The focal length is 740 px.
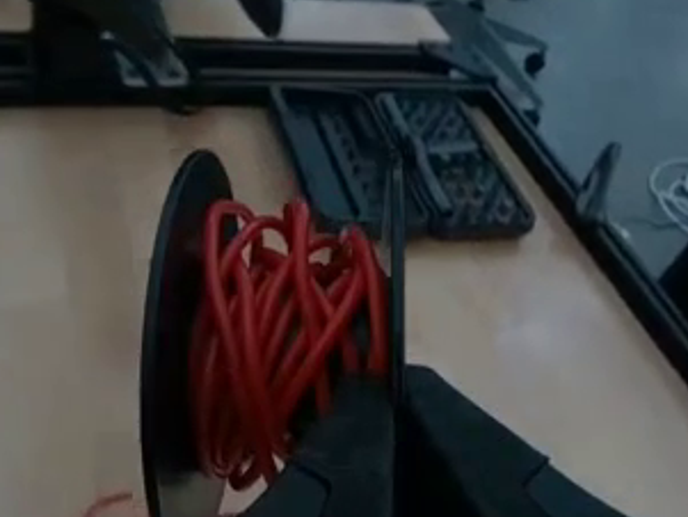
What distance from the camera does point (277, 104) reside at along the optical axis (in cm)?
58.3

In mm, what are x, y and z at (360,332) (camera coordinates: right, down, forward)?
(2, 11, 112)

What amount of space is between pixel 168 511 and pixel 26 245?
1.259ft

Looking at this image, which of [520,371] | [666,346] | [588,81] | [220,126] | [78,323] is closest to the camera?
[78,323]

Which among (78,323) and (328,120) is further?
(328,120)

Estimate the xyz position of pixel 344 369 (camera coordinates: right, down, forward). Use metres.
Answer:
(0.000, 0.016, 0.110)

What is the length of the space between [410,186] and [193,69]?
0.651 feet

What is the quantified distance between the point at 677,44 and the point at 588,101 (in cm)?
83.0

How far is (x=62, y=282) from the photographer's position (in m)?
0.437

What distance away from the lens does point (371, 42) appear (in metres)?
0.699

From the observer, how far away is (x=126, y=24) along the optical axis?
0.641 feet

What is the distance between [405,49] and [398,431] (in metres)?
0.656

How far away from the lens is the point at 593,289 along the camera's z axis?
0.559m

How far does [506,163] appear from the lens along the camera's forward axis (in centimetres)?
64.3

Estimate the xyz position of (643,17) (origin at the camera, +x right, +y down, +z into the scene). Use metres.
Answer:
(1.262, -1.017, 3.177)

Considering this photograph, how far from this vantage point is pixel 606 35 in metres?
2.954

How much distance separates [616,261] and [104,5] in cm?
46.4

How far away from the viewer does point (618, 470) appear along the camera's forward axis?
1.459 ft

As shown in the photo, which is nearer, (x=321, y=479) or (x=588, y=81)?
(x=321, y=479)

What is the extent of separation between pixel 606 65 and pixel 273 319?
2.921m

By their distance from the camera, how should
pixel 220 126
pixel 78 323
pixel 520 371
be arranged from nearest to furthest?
pixel 78 323
pixel 520 371
pixel 220 126

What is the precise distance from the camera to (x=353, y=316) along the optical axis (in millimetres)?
112

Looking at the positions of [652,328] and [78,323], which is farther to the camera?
[652,328]
